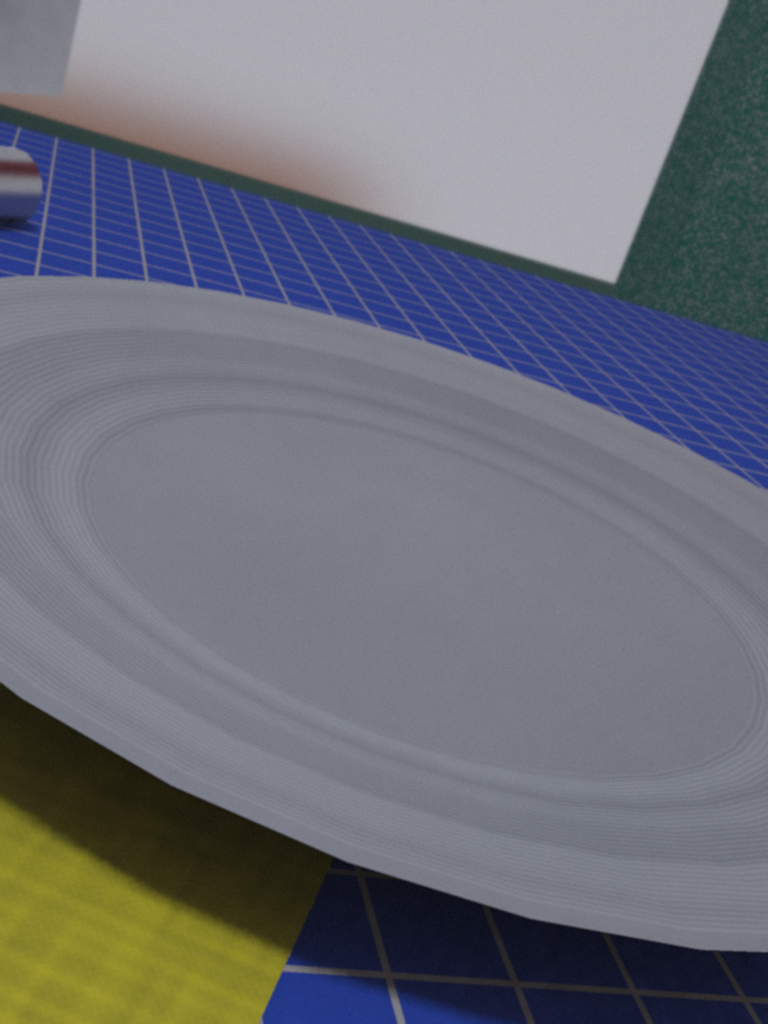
1. Tell me if the point at x=627, y=473 is nearer to the camera than 10 centimeters.
no
2. What distance separates the plate at pixel x=390, y=603 from the camera in centimeters?
The distance between the lens and the plate at pixel x=390, y=603 is 24 centimeters.
3. please estimate depth for the point at x=261, y=857
(in centimeters)
The depth of the point at x=261, y=857 is 17 centimeters.
4. What's the z-distance of the point at x=0, y=687 from the camera in centimeters?
The point at x=0, y=687 lies at roughly 18 centimeters from the camera.
5. Is the distance from the camera to the point at x=122, y=732 smaller than the distance from the camera to the point at x=42, y=337?
yes
